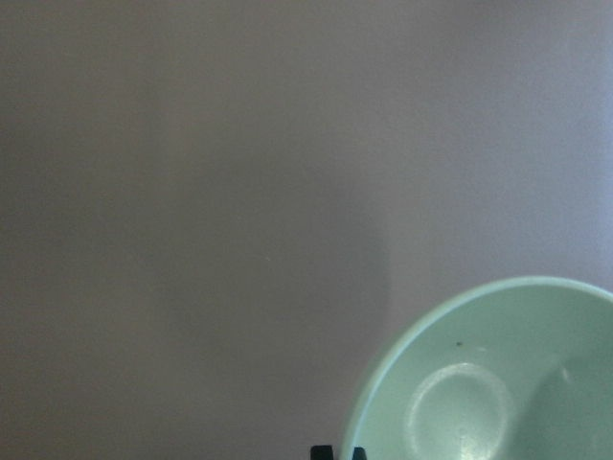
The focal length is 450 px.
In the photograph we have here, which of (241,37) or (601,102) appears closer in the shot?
(241,37)

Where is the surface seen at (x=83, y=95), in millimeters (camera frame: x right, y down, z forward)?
(-123, -76, 245)

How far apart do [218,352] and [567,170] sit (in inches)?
10.92

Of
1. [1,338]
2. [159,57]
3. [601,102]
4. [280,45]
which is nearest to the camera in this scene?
[1,338]

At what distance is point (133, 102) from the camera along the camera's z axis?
0.827ft

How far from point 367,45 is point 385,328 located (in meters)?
0.18

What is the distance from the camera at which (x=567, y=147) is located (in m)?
0.33

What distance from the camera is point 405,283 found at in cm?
28.5

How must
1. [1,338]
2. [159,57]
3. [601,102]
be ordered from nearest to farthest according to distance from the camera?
1. [1,338]
2. [159,57]
3. [601,102]

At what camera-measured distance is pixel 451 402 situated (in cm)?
20.5

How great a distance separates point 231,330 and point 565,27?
33.4cm

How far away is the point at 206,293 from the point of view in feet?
0.83

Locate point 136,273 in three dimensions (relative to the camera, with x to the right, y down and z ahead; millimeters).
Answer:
(-93, 22, 244)

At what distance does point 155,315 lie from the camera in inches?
9.62

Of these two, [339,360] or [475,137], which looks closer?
[339,360]

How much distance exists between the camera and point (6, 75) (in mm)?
236

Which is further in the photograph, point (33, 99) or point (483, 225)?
point (483, 225)

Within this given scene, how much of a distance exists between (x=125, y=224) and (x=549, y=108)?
303 millimetres

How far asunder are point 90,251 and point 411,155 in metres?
0.20

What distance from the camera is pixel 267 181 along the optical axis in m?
0.27

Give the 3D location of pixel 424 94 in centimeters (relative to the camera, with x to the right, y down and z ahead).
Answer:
(8.0, -9.4, 30.2)

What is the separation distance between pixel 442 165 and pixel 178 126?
171 millimetres

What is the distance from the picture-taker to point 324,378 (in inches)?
10.44
